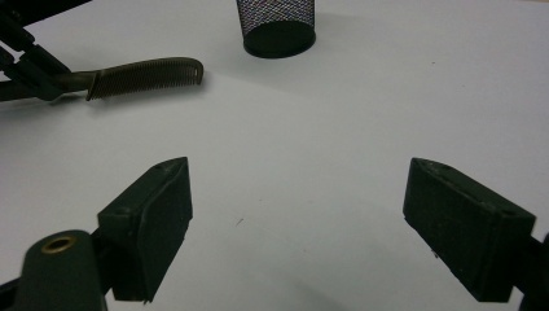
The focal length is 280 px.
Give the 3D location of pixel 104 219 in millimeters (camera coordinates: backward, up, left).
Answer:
(-60, -14, 37)

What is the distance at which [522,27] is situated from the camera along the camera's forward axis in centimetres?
28.5

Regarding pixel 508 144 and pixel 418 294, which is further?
pixel 508 144

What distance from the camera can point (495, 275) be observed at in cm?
6.6

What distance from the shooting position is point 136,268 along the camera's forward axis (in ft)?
0.205

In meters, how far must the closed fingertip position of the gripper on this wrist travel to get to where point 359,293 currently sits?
0.072

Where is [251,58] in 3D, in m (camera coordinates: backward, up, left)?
(-0.303, 0.103, 0.024)

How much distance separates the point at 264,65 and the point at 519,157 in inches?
8.72

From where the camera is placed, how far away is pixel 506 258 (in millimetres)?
64

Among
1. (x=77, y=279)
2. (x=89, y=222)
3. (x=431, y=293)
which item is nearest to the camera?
(x=77, y=279)

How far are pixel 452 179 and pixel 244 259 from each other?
0.112 m

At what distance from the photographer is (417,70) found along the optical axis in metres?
0.255

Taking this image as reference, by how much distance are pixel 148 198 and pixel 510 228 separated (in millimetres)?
83

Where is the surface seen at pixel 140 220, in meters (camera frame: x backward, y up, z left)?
(-0.062, -0.015, 0.030)

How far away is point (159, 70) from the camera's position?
27.2cm

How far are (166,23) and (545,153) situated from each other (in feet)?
1.430

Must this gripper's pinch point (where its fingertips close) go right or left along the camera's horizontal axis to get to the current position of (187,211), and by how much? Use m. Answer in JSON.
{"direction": "left", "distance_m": 0.036}

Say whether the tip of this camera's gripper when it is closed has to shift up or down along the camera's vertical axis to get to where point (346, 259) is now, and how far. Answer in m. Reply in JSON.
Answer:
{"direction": "down", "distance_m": 0.048}

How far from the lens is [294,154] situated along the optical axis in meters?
0.201

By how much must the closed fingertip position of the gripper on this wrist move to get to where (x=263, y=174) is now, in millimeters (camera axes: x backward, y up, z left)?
(-80, -7, 16)

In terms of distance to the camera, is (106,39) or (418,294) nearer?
(418,294)

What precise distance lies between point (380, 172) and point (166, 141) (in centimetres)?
16.3

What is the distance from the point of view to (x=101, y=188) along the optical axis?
0.199 meters

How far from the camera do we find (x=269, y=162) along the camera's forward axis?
19.9 centimetres

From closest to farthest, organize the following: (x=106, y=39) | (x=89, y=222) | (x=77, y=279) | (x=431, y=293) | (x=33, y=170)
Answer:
(x=77, y=279) → (x=431, y=293) → (x=89, y=222) → (x=33, y=170) → (x=106, y=39)

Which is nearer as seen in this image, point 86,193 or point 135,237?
point 135,237

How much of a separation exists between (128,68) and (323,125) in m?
0.200
